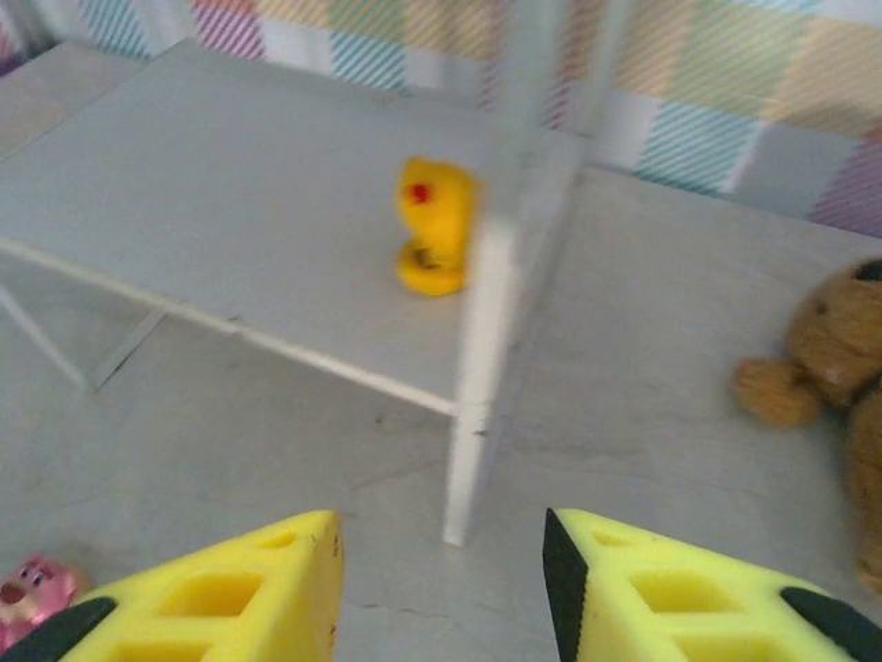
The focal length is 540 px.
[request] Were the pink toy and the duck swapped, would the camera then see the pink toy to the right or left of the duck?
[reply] Right
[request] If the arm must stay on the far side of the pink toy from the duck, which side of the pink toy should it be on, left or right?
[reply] Left
